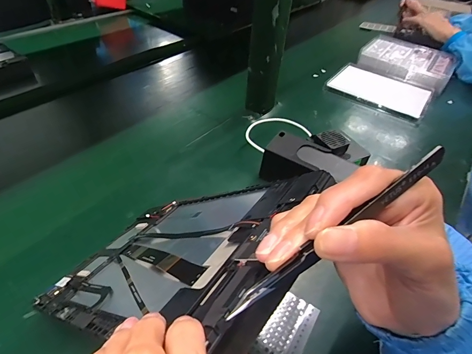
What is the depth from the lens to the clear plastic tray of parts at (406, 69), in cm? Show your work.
Edges: (365, 45), (449, 80)
Physical size across the line of sight ≈ 23.6 cm
Apparent size = √((449 − 365)² + (80 − 45)²) = 91 px
Focal length ≈ 310 px
Depth = focal length × physical size / apparent size = 310 × 23.6 / 91 = 80.4 cm
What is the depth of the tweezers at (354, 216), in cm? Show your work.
Edges: (225, 320), (444, 148)
Physical size across the line of sight ≈ 12.0 cm
Apparent size = √((444 − 225)² + (320 − 148)²) = 278 px
Depth = focal length × physical size / apparent size = 310 × 12.0 / 278 = 13.4 cm
